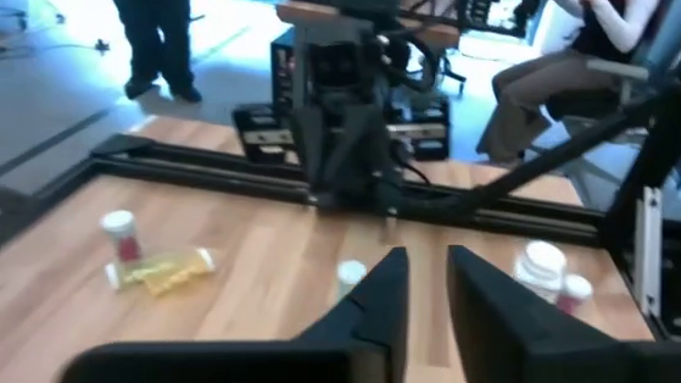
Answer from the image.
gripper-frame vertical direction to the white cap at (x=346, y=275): down
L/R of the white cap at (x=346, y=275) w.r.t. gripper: left
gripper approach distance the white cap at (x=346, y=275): 23.0 centimeters
